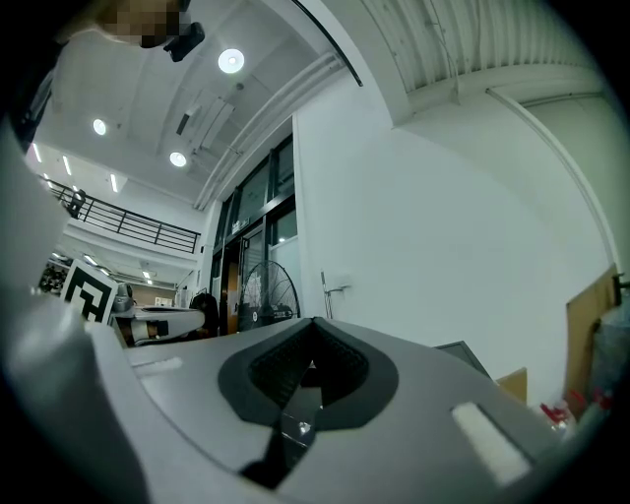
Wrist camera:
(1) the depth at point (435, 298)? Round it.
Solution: 64cm.
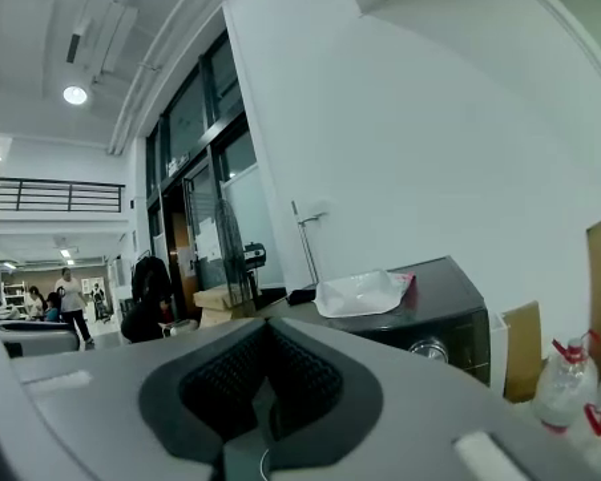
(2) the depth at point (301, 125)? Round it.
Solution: 121cm.
